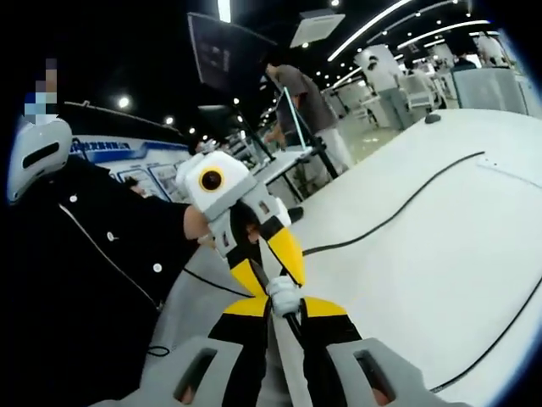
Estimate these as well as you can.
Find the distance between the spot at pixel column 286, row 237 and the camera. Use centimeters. About 14.9 cm
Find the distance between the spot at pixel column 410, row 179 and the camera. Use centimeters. About 36.5 cm
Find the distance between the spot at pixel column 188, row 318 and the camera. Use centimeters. About 21.6 cm
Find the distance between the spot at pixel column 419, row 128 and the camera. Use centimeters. About 55.5 cm
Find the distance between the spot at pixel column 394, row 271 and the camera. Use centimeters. About 22.2 cm
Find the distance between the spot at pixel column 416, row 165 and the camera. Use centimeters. About 38.8 cm
